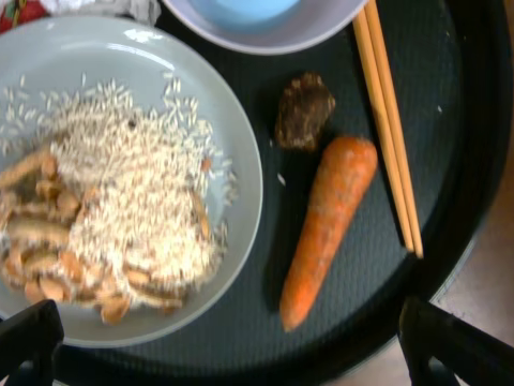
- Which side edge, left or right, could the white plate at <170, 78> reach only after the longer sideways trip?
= right
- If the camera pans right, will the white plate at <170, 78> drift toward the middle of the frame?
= no
